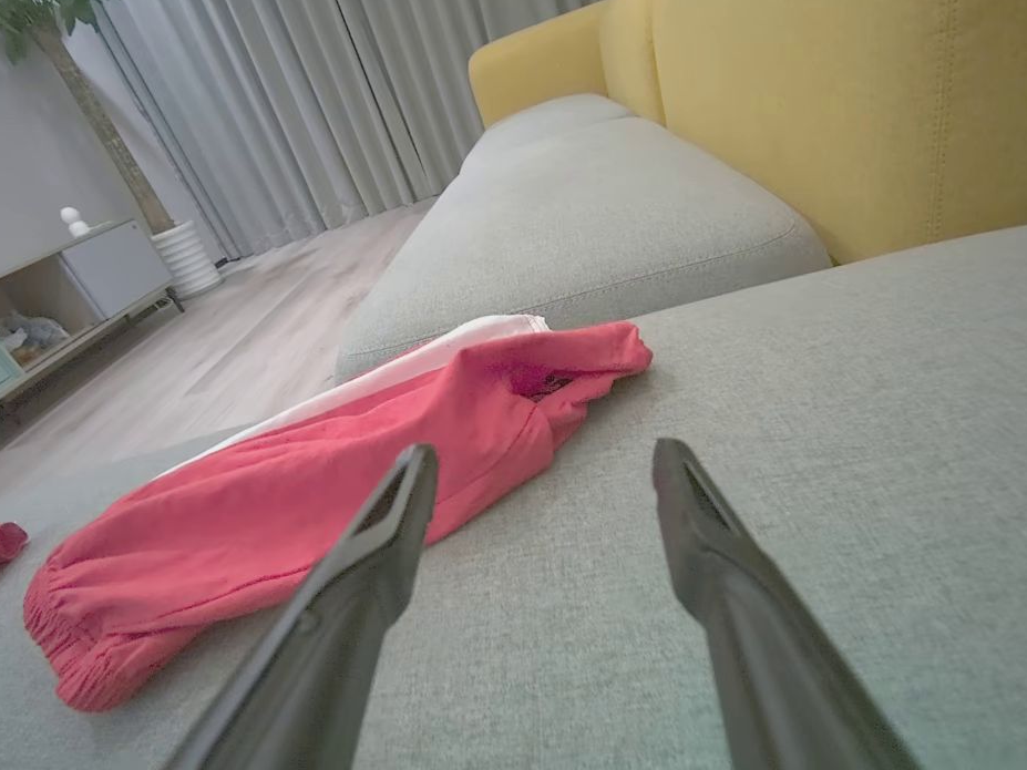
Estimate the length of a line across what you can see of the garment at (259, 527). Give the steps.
Real span ≈ 29.0 cm
Edge pixels: (38, 642), (636, 334)
Span in the image = sqrt((636 - 38)^2 + (642 - 334)^2) = 673 px
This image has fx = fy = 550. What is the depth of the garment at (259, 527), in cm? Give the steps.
Distance from the camera = focal length * real span / span in the image = 550 * 29.0 / 673 = 23.7 cm
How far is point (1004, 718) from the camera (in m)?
0.126
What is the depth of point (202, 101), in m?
3.204
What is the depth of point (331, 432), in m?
0.261
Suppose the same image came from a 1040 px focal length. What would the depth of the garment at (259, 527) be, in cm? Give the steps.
Distance from the camera = focal length * real span / span in the image = 1040 * 29.0 / 673 = 44.8 cm
